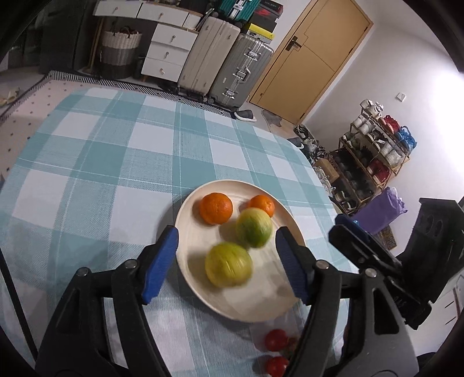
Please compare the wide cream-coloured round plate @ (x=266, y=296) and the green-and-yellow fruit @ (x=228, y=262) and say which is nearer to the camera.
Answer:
green-and-yellow fruit
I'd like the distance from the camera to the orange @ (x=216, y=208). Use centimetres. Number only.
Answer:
21.8
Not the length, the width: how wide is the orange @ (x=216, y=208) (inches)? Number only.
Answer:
1.7
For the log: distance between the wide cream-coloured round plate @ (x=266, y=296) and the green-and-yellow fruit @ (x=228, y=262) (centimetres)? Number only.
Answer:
9.8
